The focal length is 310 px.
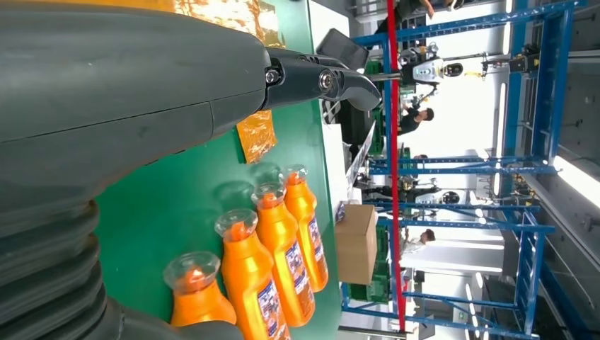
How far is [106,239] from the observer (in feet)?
0.928

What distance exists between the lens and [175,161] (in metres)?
0.366

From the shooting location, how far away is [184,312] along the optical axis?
33.0 centimetres

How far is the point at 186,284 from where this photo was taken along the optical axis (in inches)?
12.89
